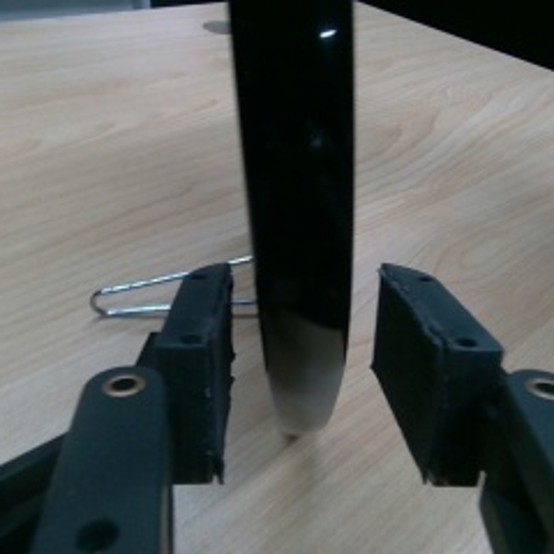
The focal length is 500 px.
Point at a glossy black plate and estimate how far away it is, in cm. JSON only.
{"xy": [292, 35], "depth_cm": 6.8}
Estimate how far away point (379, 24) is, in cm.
59.8
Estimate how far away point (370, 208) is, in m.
0.28
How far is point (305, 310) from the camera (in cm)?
8.7
